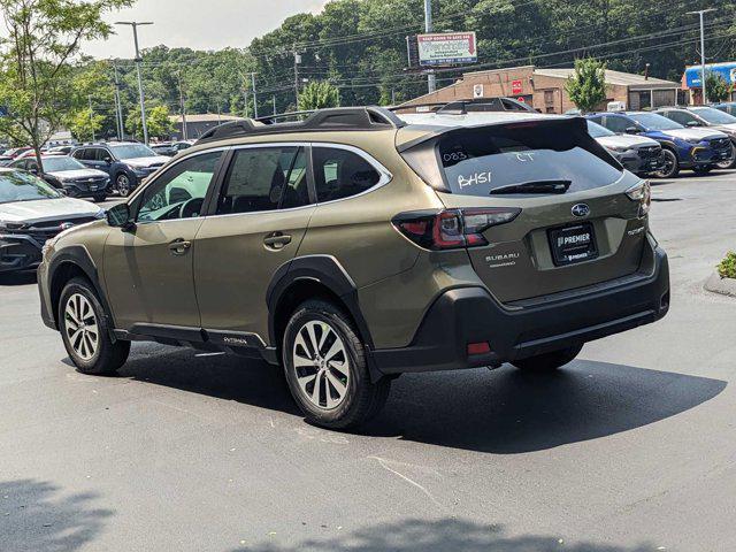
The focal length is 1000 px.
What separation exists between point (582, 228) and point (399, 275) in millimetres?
1146

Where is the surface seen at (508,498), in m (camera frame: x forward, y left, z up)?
(4.76, -0.67, -1.06)

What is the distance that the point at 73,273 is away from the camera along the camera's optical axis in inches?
318

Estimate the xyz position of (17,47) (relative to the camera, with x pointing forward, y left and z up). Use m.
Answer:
(25.94, 9.13, 5.95)

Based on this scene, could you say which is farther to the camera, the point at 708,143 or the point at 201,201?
the point at 708,143

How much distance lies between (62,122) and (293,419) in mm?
23553

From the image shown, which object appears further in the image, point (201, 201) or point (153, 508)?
point (201, 201)

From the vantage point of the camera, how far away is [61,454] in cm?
585

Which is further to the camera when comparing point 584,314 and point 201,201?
point 201,201

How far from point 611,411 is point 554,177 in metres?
1.50

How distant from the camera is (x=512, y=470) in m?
5.14

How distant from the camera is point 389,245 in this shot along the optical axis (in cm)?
546

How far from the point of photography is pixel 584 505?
15.1 feet

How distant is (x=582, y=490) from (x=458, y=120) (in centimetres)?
234

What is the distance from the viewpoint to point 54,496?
5133mm

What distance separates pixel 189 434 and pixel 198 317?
92 cm

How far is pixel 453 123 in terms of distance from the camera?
229 inches

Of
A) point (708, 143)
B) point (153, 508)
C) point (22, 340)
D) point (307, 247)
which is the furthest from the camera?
point (708, 143)

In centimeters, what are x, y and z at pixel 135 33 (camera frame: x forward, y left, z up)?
(5238, 1226, 1274)

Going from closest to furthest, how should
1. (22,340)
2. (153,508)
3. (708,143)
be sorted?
(153,508), (22,340), (708,143)

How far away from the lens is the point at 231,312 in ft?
21.3

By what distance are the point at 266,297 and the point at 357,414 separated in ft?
3.14

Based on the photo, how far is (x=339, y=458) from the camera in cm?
553
